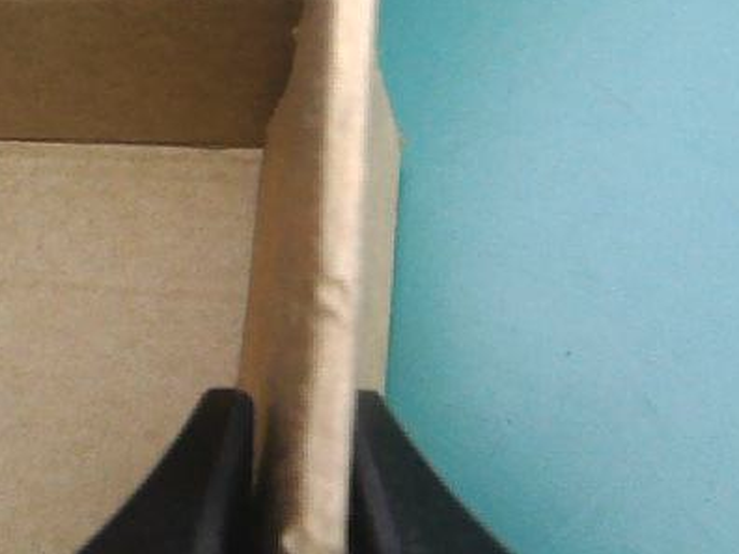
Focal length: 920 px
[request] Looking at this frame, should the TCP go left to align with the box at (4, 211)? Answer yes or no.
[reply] Yes.
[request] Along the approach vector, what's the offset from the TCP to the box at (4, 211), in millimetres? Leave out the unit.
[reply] 85
